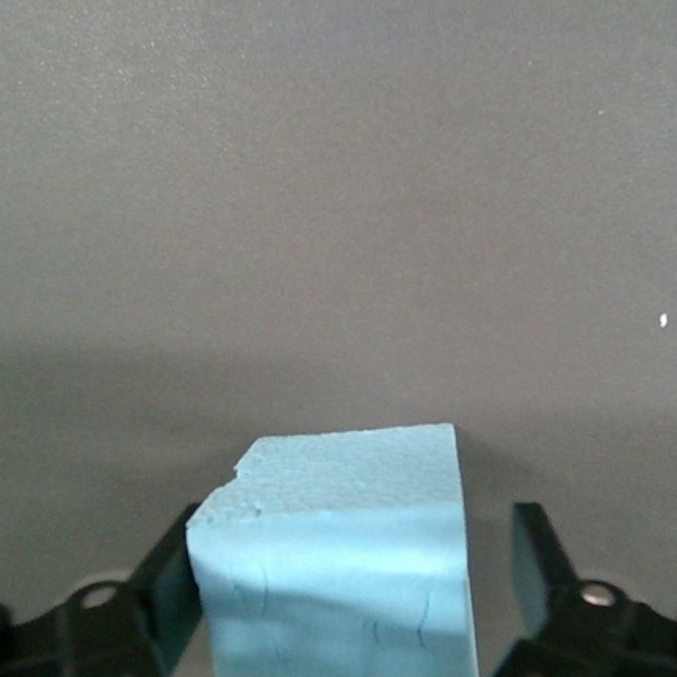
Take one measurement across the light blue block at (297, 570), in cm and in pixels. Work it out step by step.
Actual size ≈ 5.5 cm
Opposite edges: (196, 578), (466, 557)
Apparent size = √((466 − 196)² + (578 − 557)²) = 271 px
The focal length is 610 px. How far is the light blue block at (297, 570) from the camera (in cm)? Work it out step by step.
Depth = focal length × actual size ÷ apparent size = 610 × 5.5 ÷ 271 = 12.4 cm
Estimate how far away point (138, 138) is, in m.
0.175
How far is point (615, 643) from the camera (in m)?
0.097
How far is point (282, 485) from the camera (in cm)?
14.1
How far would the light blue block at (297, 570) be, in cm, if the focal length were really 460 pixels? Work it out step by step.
Depth = focal length × actual size ÷ apparent size = 460 × 5.5 ÷ 271 = 9.3 cm
